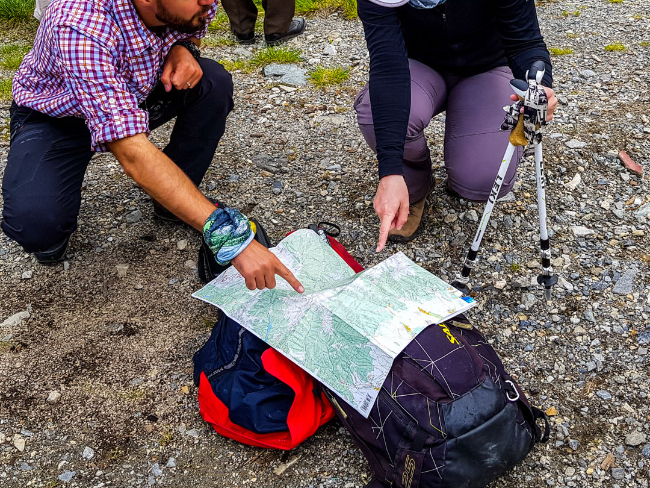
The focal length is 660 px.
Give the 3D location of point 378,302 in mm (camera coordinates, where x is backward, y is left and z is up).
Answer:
(-2689, -219, -237)

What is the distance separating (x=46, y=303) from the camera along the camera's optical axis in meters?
3.51

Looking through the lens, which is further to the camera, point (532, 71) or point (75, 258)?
point (75, 258)

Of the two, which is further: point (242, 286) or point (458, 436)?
point (242, 286)

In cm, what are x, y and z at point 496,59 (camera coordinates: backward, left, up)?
(-353, -94, 101)

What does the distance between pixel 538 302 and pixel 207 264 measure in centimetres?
171

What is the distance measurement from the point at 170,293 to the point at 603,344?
2.19 m

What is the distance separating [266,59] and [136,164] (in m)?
3.14

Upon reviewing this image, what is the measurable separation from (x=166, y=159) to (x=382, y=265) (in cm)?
103

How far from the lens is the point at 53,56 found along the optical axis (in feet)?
10.0

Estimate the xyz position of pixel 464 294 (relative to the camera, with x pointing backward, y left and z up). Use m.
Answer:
(-2.80, -0.60, -0.22)

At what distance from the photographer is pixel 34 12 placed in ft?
21.5

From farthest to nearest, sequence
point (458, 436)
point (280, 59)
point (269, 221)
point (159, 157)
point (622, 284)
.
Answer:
1. point (280, 59)
2. point (269, 221)
3. point (622, 284)
4. point (159, 157)
5. point (458, 436)

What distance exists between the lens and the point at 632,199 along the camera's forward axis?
3.93m

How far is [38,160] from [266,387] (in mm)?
1698

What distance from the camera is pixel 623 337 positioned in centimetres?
310

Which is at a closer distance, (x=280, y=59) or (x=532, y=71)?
(x=532, y=71)

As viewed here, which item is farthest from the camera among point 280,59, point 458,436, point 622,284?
point 280,59

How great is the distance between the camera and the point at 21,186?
337 centimetres

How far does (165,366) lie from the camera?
3149 millimetres

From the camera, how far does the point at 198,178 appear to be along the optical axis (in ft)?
12.7

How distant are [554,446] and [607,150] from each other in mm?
2395

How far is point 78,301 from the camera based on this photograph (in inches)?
138
